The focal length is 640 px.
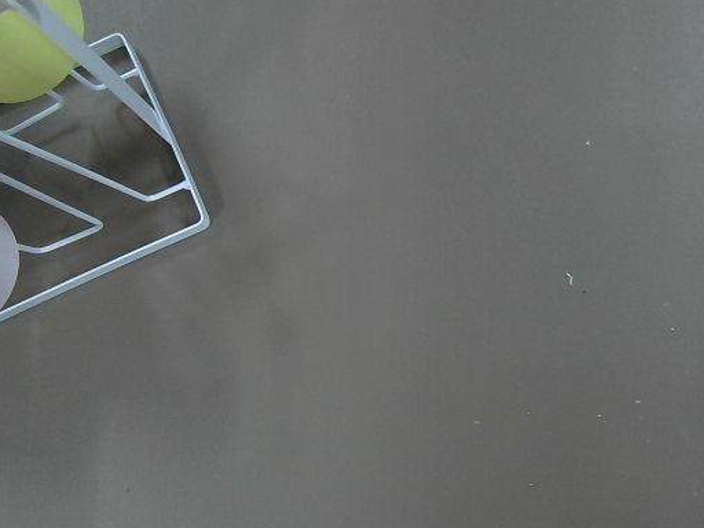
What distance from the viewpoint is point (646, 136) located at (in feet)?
1.30

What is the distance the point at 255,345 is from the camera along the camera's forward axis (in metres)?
0.39

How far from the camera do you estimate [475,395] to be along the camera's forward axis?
0.38 m

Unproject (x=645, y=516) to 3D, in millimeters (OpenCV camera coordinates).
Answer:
(176, 151, 370)

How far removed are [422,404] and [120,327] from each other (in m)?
0.19

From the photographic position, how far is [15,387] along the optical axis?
1.302 ft

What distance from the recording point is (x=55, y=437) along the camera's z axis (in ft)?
1.29

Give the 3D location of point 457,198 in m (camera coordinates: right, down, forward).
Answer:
(0.066, -0.041, 0.397)

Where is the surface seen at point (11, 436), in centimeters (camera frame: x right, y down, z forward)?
(-20.5, 10.4, 39.4)

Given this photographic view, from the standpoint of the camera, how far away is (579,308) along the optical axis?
38.5cm

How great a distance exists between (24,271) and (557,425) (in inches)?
13.32

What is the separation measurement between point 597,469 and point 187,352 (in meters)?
0.26

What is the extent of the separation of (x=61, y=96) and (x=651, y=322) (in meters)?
0.38

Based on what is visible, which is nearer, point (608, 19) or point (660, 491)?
point (660, 491)

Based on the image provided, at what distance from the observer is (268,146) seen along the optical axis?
40.6 centimetres

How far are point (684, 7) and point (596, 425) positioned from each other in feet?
0.89

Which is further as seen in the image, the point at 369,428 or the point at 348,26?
the point at 348,26

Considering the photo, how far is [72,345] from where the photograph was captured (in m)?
0.40

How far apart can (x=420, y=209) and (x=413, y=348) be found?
86mm

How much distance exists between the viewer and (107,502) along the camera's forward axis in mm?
387
